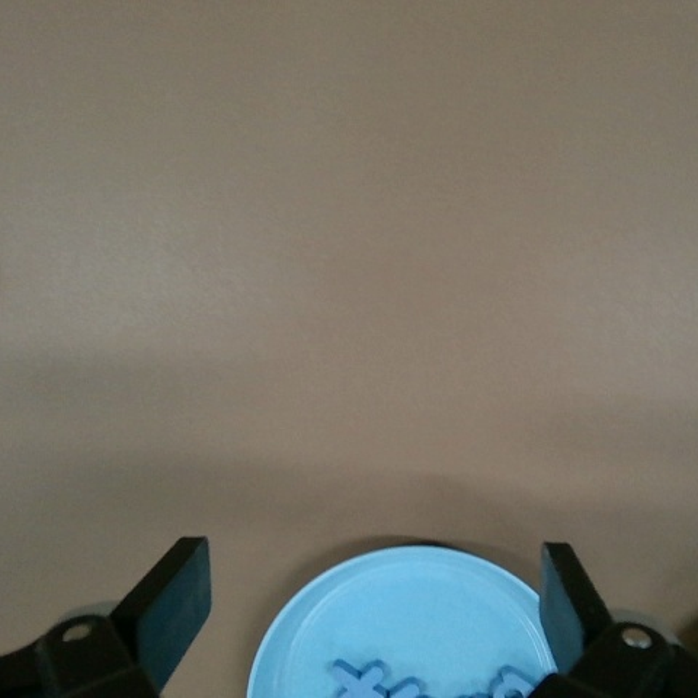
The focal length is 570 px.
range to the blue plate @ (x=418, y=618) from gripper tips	20 centimeters
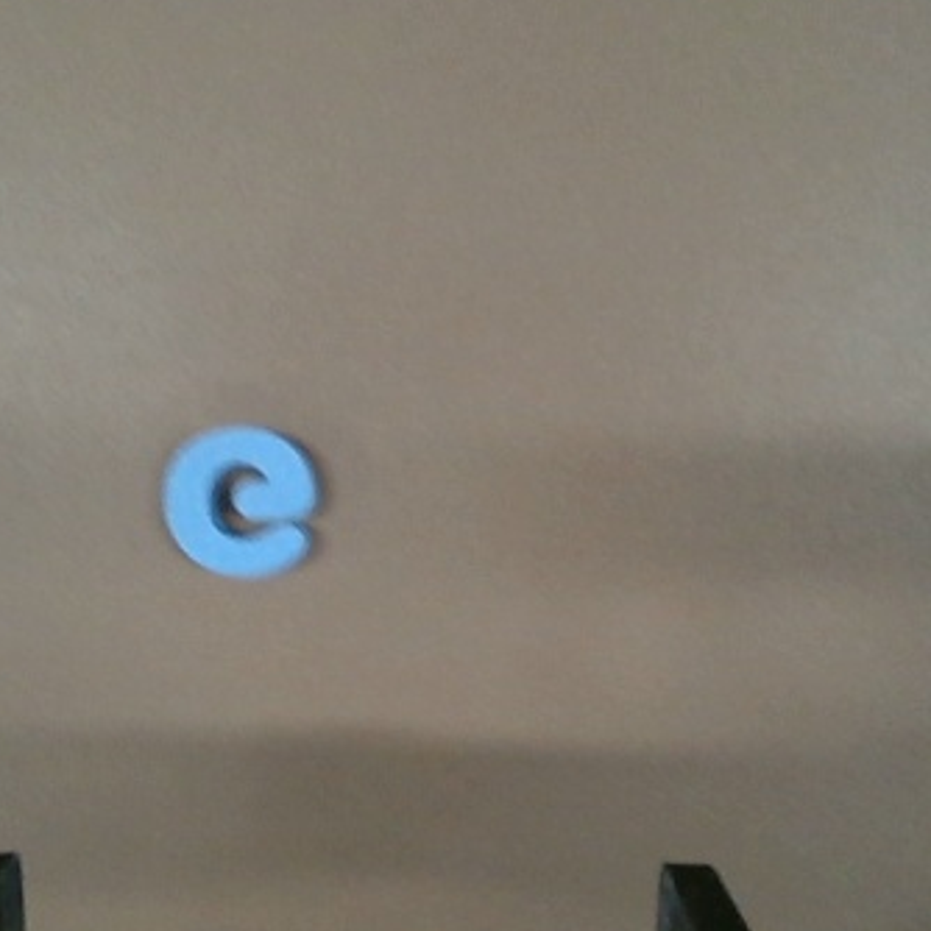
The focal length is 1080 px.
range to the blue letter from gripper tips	10 centimeters
